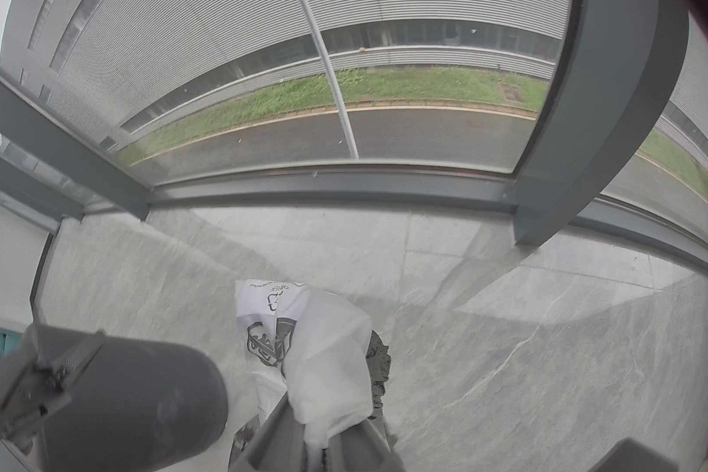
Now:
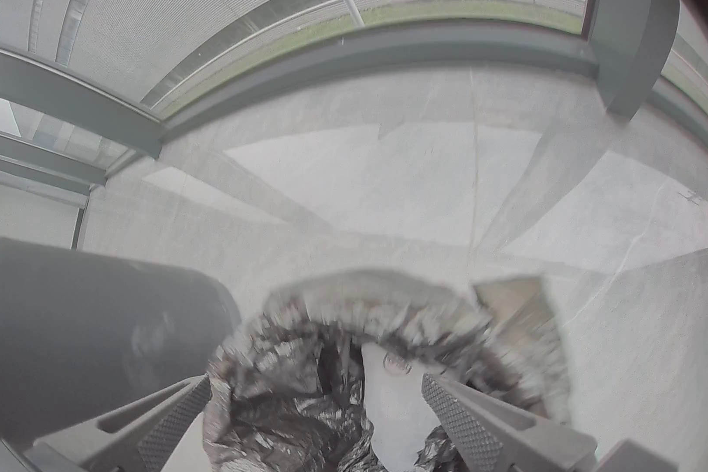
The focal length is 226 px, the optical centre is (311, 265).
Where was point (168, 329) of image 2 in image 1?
[179, 400]
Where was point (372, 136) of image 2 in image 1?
[329, 264]
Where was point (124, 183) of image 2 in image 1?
[105, 229]
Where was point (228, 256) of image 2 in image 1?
[215, 337]
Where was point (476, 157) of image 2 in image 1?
[398, 291]
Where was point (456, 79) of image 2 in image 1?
[396, 222]
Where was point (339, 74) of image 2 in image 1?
[310, 198]
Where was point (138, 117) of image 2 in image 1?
[131, 182]
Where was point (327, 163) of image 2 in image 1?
[295, 279]
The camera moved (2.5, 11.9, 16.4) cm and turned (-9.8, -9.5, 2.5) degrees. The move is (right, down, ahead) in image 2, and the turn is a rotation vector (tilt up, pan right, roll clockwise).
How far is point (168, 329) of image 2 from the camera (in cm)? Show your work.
Match in image 1: (179, 400)
Lens distortion: too large to triangulate
Depth ~ 29.8 cm
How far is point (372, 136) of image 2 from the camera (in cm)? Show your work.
Match in image 1: (329, 264)
Lens distortion: too large to triangulate
Depth ~ 33.5 cm
